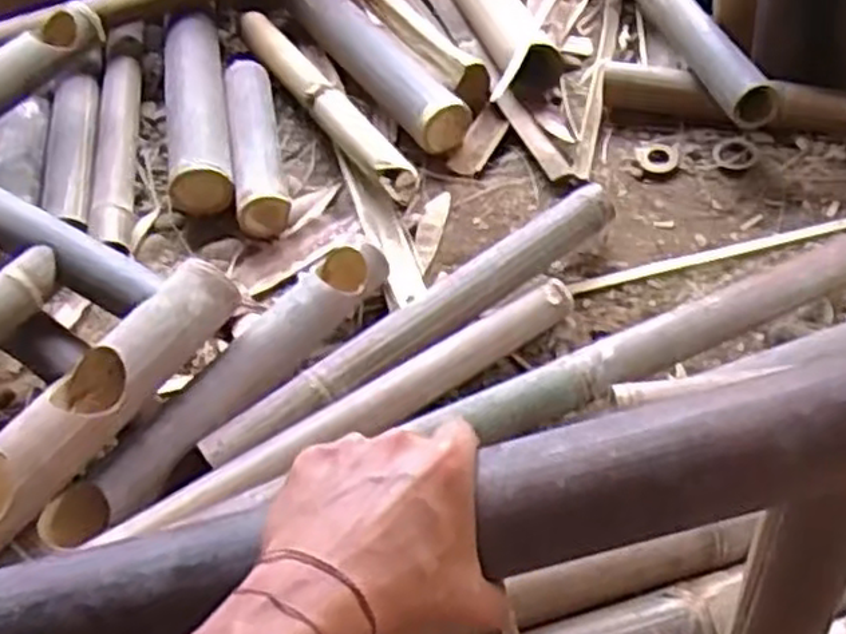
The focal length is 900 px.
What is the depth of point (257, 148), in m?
1.242
